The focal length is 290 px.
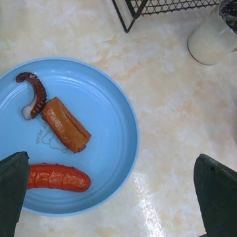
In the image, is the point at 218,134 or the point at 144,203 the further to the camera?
the point at 218,134

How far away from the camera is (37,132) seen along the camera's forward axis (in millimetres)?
355

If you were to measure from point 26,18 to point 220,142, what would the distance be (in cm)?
34.0

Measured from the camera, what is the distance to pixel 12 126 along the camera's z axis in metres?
0.347

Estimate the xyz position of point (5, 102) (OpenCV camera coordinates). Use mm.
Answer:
(-140, -20, 348)

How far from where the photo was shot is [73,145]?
34.8 cm

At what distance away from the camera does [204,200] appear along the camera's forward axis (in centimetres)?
13.3

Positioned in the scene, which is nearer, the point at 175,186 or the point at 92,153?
the point at 92,153

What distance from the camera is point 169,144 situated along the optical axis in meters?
0.409

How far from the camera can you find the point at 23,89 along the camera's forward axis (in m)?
0.360

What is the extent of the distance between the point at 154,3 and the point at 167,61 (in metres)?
0.108

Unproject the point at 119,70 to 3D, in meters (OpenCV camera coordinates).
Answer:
(0.001, -0.072, 0.425)

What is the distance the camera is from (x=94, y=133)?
1.233 feet

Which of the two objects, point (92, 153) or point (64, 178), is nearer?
point (64, 178)

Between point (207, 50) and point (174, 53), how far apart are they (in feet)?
0.167

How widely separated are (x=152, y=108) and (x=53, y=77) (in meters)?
0.149

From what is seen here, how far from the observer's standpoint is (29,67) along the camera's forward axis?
360 mm
